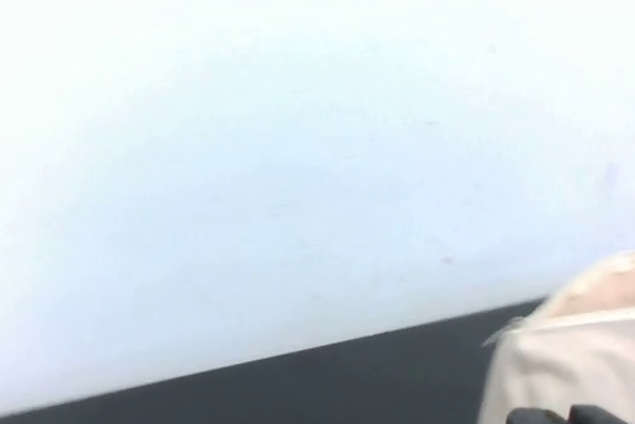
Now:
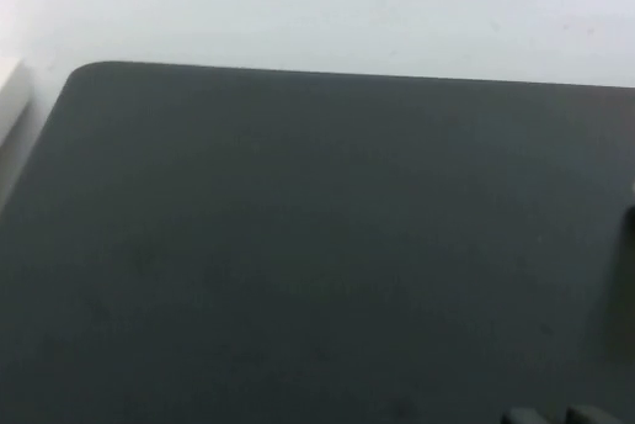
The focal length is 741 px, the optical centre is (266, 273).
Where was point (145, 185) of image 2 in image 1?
out of view
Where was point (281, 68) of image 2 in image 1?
[133, 383]
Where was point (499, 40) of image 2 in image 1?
[324, 307]
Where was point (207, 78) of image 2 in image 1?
[61, 418]
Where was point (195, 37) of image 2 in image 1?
[41, 380]
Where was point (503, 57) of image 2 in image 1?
[334, 319]
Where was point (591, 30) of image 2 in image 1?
[400, 278]
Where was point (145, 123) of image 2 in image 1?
out of view
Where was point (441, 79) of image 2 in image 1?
[284, 355]
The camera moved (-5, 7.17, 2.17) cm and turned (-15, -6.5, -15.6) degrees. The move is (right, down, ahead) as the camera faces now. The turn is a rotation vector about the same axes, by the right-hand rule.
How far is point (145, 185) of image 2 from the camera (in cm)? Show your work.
Same point in image 1: out of view, so can't triangulate
Depth by eye ~ 45.1 cm
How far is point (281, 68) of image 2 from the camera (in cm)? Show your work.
Same point in image 1: (133, 383)
Lens distortion: small
With the camera's turn undone = (133, 383) rotated by (15, 6.5, 15.6) degrees = (220, 162)
Shift in y = 162 - 68 = 94 px
Pixels from centre = 162 - 273 = -111 px
Depth = (focal length * move down - pixels from centre * move ahead) / shift = (741 * 7.17 - (-111) * 2.17) / 94 = (5312.97 - (-240.87)) / 94 = 5553.84 / 94 = 59.1 cm
